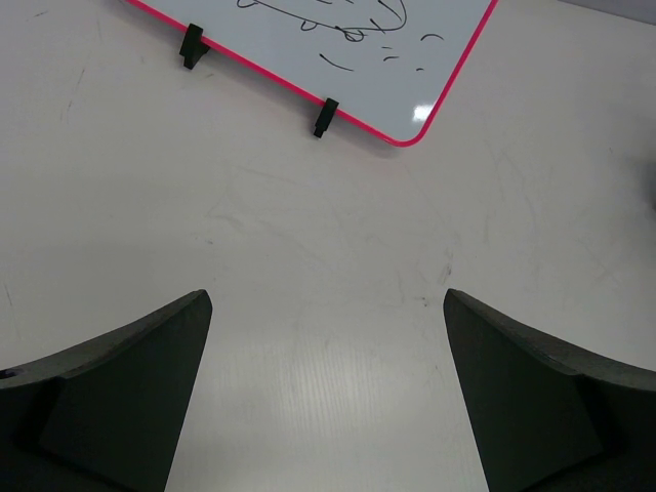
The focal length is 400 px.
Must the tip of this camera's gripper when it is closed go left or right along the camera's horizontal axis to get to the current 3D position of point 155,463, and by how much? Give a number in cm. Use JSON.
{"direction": "left", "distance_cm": 4.4}

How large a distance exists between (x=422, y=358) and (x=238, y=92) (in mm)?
320

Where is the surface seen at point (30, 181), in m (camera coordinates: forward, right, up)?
(0.324, -0.245, 0.057)

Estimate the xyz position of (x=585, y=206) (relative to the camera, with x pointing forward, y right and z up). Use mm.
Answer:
(509, 327, 59)

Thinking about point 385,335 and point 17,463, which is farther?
point 385,335

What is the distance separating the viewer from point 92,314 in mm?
307

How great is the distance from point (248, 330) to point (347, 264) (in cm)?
11.1

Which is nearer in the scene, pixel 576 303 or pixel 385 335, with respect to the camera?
pixel 385 335

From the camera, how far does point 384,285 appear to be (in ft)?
1.27

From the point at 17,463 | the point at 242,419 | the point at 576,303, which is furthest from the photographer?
the point at 576,303

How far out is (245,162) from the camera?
0.39 metres

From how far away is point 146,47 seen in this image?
396mm

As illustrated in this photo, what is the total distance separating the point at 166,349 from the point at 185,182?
0.28 metres

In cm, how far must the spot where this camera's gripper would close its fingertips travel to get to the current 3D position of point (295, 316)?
20.9

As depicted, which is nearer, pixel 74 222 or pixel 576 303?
pixel 74 222

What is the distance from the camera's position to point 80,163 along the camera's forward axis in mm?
341

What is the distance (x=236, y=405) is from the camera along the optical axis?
316 mm

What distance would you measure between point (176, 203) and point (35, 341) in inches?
5.87

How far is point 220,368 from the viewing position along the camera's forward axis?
321 millimetres

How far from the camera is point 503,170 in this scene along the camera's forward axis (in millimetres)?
486

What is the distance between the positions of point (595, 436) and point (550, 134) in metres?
0.56

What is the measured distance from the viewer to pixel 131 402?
9.2 cm

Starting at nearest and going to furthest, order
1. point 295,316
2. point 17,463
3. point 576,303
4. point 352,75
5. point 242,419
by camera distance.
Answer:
point 17,463, point 242,419, point 295,316, point 352,75, point 576,303

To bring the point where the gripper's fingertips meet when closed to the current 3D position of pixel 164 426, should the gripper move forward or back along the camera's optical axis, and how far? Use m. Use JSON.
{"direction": "back", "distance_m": 0.040}

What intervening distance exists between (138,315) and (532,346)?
30.1 cm

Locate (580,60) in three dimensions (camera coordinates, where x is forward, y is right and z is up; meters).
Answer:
(0.613, 0.386, 0.295)

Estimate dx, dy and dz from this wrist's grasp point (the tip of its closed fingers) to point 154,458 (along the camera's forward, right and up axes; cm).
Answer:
(-4.6, -4.4, -3.7)
